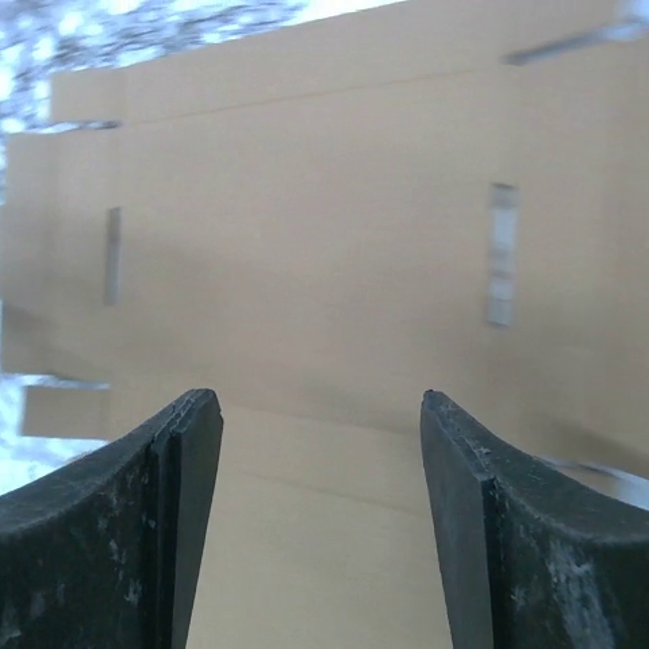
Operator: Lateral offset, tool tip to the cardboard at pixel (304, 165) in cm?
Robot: The left/right displacement of the cardboard at pixel (304, 165) relative to the tool tip is 0.9 cm to the left.
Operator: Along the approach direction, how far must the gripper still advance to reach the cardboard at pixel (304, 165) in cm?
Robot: The approach-axis offset between the TCP and the cardboard at pixel (304, 165) is 13.0 cm.
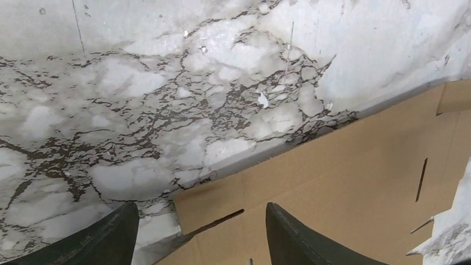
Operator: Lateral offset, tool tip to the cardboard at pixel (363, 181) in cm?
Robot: The left/right displacement of the cardboard relative to the tool tip is 12.5 cm to the right.
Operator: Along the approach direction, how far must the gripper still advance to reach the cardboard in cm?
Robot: The approach-axis offset between the TCP and the cardboard is 6.5 cm.
